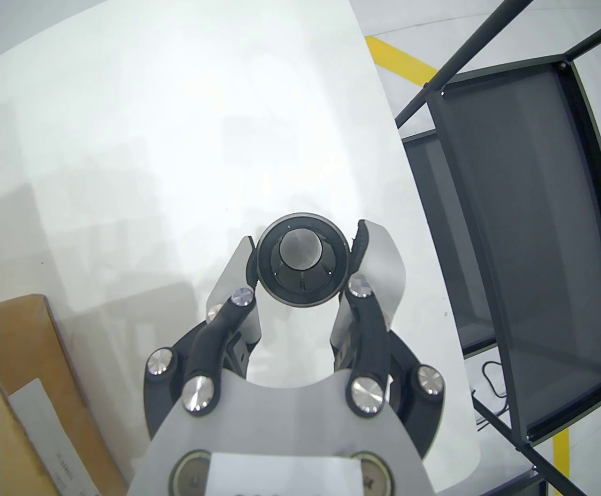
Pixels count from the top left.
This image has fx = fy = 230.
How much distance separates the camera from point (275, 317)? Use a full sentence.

The distance between the lens and point (275, 317) is 199 mm.

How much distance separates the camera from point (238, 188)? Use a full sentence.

The distance between the lens and point (238, 188) is 190 mm.

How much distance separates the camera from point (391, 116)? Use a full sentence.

The distance between the lens and point (391, 116) is 192 mm.

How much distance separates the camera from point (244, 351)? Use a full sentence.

The distance between the lens and point (244, 351) is 89 mm.

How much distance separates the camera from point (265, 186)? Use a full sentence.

The distance between the lens and point (265, 186) is 191 mm.

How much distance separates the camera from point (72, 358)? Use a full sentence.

The distance between the lens and point (72, 358) is 192 mm.

